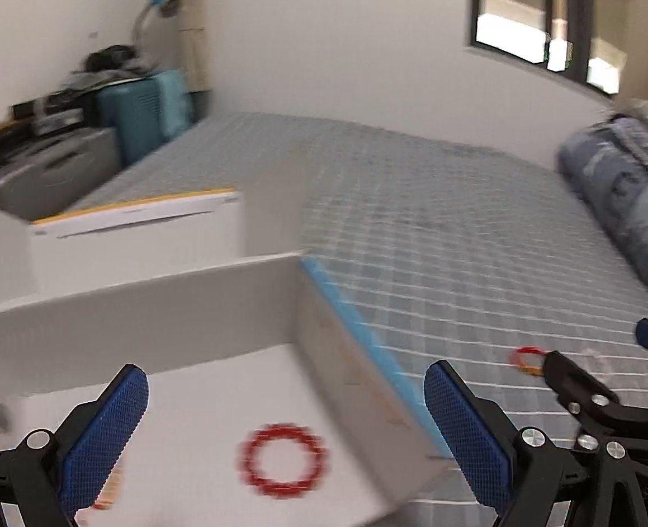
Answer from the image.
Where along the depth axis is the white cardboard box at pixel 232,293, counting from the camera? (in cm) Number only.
31.1

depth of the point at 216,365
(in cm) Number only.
34.4

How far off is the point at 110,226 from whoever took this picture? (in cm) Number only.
43.5

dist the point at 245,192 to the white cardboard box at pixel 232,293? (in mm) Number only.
239

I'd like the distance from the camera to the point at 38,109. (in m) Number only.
0.613

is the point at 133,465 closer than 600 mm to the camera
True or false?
true

